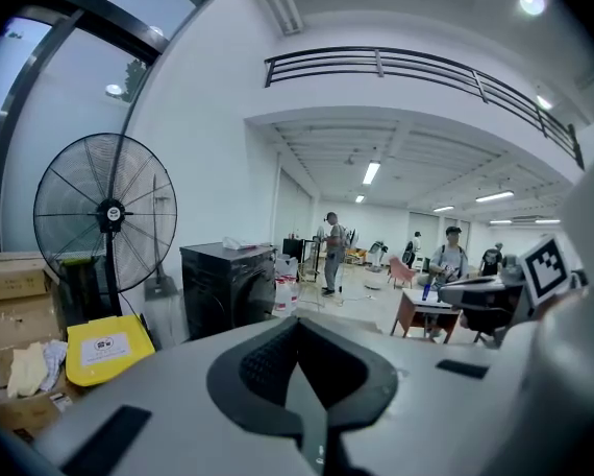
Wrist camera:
Distance of the surface at (264, 170) from the lens?
A. 4.15 m B. 0.87 m C. 2.47 m D. 1.47 m
=> C.
Tell me the distance from the camera to the surface at (176, 170).
A. 0.54 m B. 0.27 m C. 1.08 m
=> C.
What depth does the camera see the surface at (212, 299) at?
A. 1.84 m B. 0.46 m C. 0.23 m D. 0.91 m
=> D.
depth check: the surface at (203, 232) beyond the surface at (272, 212)?
A. No B. Yes
=> A.
The surface at (312, 139) and the surface at (272, 212): distance?
A. 0.67 m B. 1.02 m C. 0.44 m D. 1.54 m
=> D.
Camera-to-surface at (312, 139) range?
A. 2.60 m B. 1.73 m
=> A.
